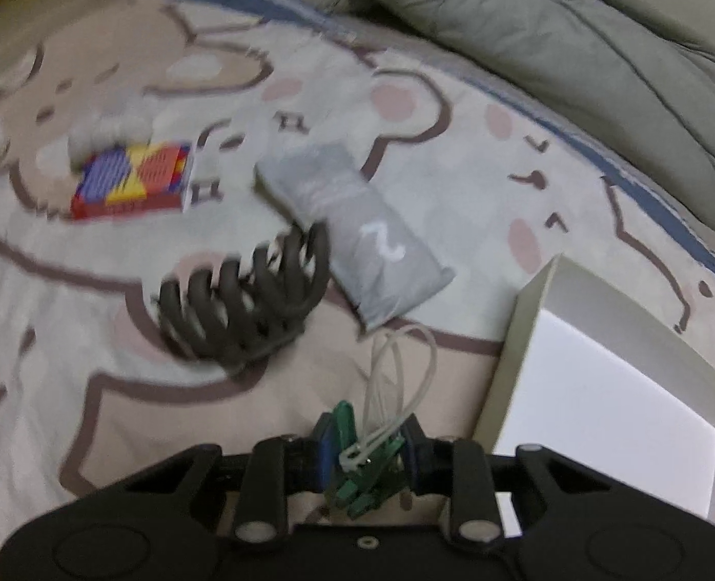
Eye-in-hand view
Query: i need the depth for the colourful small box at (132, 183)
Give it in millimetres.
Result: around 229 millimetres
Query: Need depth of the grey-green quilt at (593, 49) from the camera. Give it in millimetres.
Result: around 386 millimetres
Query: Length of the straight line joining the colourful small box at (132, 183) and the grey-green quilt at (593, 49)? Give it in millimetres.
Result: around 582 millimetres
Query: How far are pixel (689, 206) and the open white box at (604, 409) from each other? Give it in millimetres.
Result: around 447 millimetres
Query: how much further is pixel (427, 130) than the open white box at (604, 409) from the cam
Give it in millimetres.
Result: around 92 millimetres
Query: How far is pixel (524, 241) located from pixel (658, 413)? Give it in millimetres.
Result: around 180 millimetres
